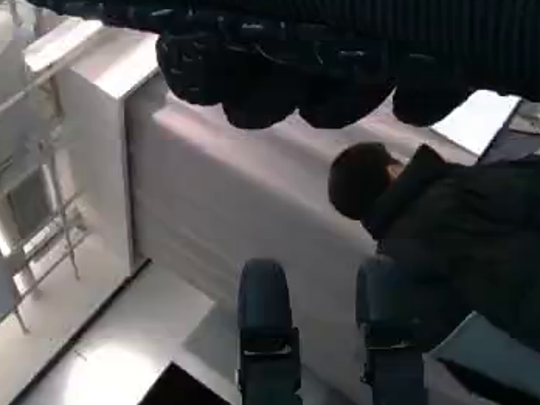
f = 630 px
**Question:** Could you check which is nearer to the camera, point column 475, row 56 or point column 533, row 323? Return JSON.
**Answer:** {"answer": "point column 475, row 56"}

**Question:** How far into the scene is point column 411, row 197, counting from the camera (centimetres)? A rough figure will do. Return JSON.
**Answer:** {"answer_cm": 108}

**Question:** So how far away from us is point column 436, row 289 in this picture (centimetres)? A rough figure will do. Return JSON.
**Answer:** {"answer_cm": 96}

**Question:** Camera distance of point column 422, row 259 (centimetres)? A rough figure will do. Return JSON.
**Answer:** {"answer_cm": 97}

